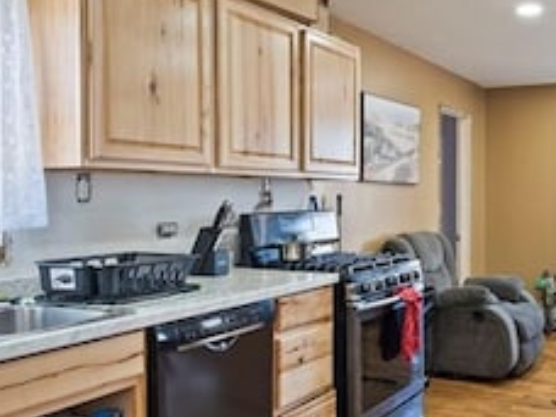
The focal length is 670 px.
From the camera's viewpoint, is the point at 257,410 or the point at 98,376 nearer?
the point at 98,376

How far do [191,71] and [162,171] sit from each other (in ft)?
1.37

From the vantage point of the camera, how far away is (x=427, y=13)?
405cm

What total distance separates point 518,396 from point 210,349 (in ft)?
8.02

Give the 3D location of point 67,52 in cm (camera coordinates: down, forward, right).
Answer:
(-53, 241, -67)

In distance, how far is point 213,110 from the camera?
9.31 ft

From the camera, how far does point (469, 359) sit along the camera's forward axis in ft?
14.2

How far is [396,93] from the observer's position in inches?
194

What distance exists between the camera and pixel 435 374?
4.54 m

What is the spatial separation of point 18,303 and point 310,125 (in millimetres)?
1594

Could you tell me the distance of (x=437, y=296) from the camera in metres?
4.52

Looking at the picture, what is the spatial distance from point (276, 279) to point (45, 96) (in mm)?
1113

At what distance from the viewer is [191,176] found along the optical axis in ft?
10.4

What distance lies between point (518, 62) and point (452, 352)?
8.26 ft

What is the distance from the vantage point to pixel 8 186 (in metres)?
2.42

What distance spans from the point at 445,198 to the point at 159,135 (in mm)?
4046

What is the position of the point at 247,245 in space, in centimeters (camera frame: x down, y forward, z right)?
(18, 340, -12)

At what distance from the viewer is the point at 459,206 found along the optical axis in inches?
247

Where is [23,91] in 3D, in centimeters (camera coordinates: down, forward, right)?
(-40, 244, -81)
